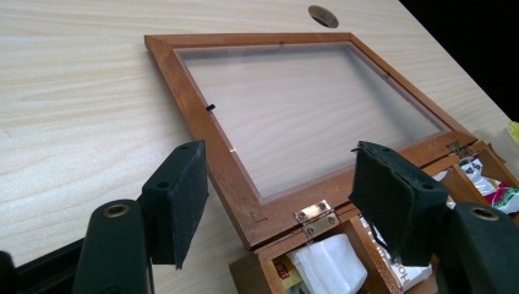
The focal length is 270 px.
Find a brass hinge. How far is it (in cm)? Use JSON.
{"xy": [317, 218], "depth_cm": 14.9}
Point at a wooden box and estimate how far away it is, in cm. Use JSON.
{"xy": [283, 96], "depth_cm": 26.4}
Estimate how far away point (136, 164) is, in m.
0.18
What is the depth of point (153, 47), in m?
0.21
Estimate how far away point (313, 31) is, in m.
0.35
